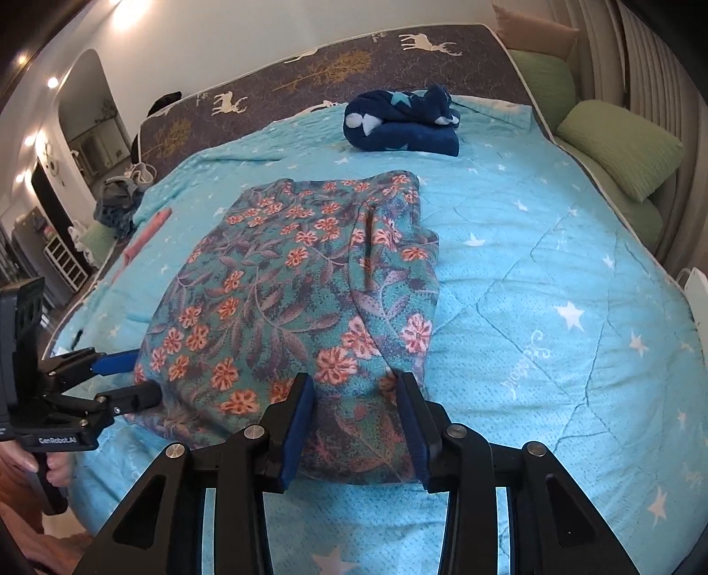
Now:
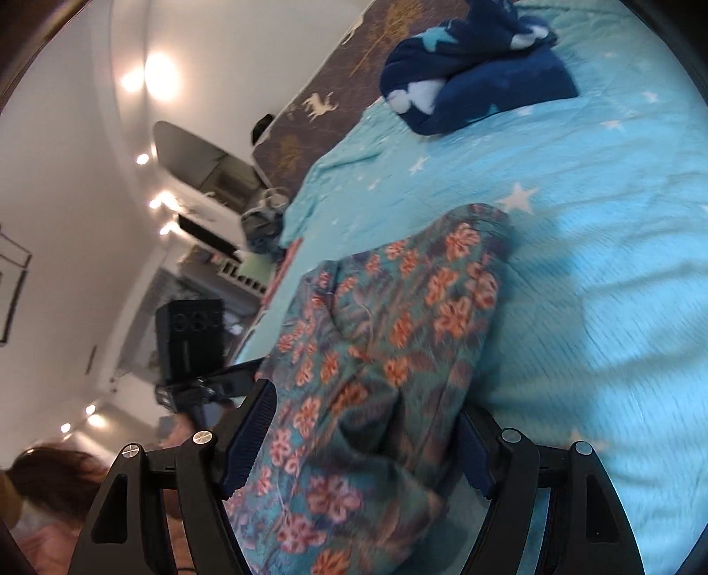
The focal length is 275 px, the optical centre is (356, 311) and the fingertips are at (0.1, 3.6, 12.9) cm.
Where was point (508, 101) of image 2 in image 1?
[416, 146]
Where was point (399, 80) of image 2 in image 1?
[362, 109]
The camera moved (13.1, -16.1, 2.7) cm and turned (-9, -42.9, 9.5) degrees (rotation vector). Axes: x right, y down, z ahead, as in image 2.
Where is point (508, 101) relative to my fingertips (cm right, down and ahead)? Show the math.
Match in image 1: (416, 146)
Lens distortion: too large to triangulate
Depth by eye ≈ 15.4 cm
Right of the camera ≈ 13.1 cm
Down from the camera ≈ -18.1 cm
From the fingertips = (right, down, depth) - fingertips = (13.1, -18.1, 15.4) - (0.1, 3.6, 12.9) = (13.0, -21.7, 2.5) cm
If I closed now, would that point be between the fingertips? no
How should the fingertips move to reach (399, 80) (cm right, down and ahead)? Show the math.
Match in image 1: (362, 109)
Lens distortion: too large to triangulate
Depth by eye ≈ 19.1 cm
Right of the camera ≈ 4.2 cm
Down from the camera ≈ -22.3 cm
From the fingertips = (right, down, depth) - fingertips = (4.2, -22.3, 19.1) - (0.1, 3.6, 12.9) = (4.1, -25.9, 6.2) cm
If I closed now, would that point be between the fingertips? no
